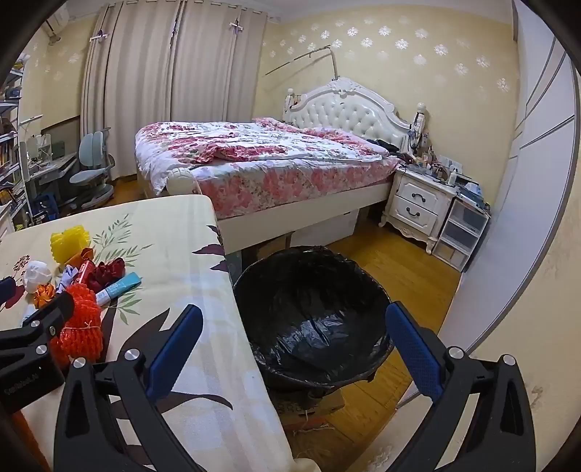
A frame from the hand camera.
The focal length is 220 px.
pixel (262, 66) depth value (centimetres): 264
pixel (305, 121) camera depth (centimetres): 250
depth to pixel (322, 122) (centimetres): 232
